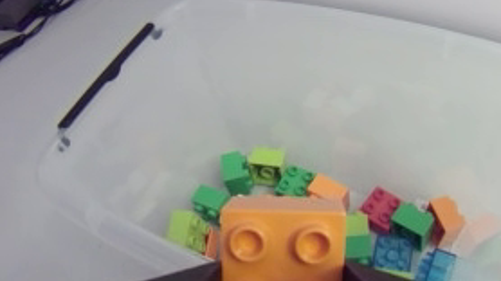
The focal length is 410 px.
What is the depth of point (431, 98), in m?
0.26
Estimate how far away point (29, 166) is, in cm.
48.8
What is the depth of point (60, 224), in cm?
42.2
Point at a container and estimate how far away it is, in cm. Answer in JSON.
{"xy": [321, 31], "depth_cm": 26.7}
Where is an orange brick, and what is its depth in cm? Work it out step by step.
Position in the image: (287, 265)
Endpoints: (219, 256), (342, 263)
Size in the image = √((342 − 219)² + (263 − 256)²) = 123 px
Real size ≈ 2.9 cm
Depth = focal length × real size ÷ size in the image = 410 × 2.9 ÷ 123 = 9.7 cm
